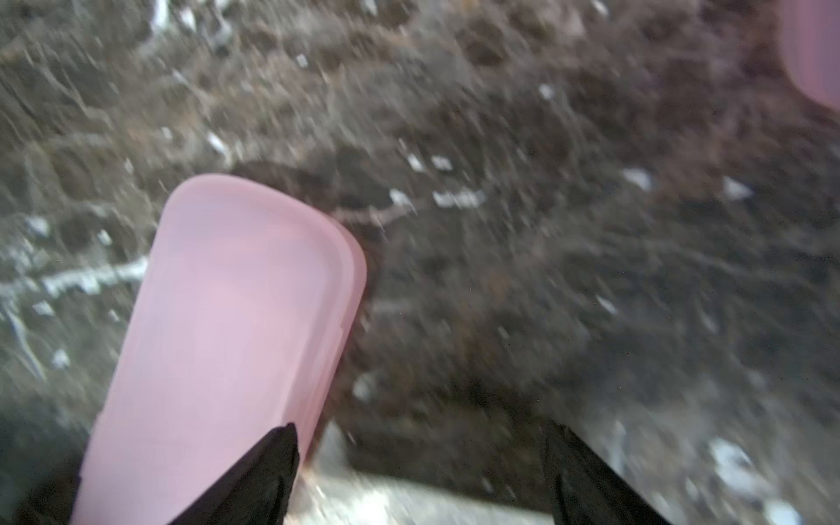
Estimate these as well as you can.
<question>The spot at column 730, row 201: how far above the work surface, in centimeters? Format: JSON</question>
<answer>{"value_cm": 0.0}</answer>
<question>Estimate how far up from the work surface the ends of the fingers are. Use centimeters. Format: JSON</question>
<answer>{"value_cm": 1.6}</answer>
